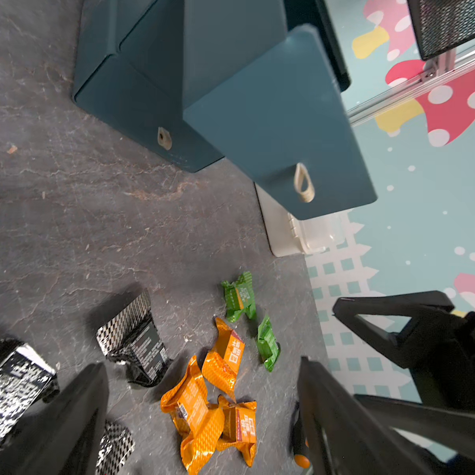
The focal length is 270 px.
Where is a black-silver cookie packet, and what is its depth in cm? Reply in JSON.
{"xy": [130, 342], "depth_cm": 23.1}
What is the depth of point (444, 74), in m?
0.669
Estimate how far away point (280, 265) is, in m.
0.592
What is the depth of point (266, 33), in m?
0.114
